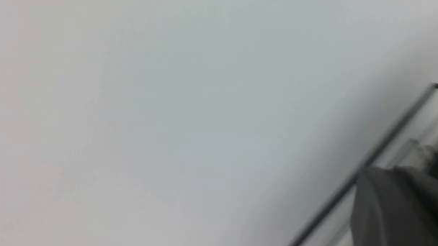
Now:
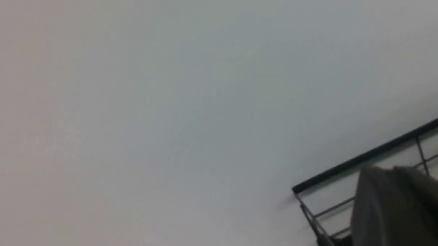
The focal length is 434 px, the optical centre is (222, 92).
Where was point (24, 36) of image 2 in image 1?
out of view
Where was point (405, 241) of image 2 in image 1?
on the gripper
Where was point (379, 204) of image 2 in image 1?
on the gripper
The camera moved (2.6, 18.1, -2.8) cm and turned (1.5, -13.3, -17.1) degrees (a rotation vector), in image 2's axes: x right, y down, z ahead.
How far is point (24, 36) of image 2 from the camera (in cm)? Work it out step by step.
In image 1: out of view, so can't triangulate
Estimated depth ≈ 43.6 cm
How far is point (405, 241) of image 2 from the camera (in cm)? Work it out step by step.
In image 1: it moves with the camera, so can't triangulate
Estimated depth ≈ 7.4 cm
